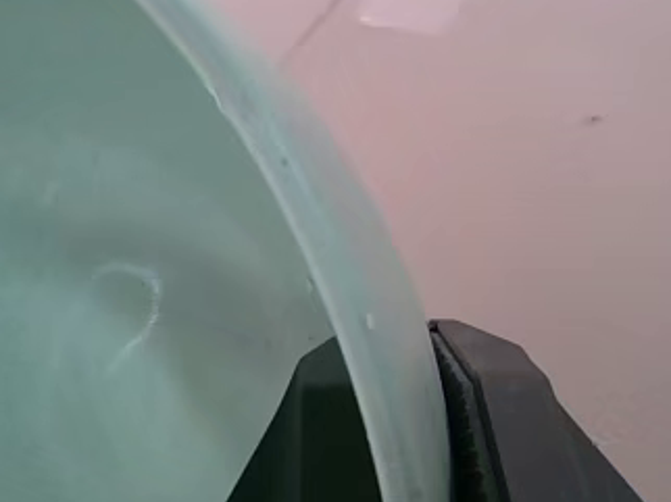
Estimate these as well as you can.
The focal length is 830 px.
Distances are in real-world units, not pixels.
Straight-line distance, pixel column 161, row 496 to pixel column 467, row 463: 7.1 cm.
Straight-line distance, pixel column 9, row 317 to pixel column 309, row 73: 9.6 cm.
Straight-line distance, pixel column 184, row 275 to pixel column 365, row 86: 8.3 cm.
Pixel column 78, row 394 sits 12.9 cm from the camera.
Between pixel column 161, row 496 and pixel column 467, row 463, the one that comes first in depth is pixel column 467, row 463.
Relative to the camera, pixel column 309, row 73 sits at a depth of 19.6 cm.
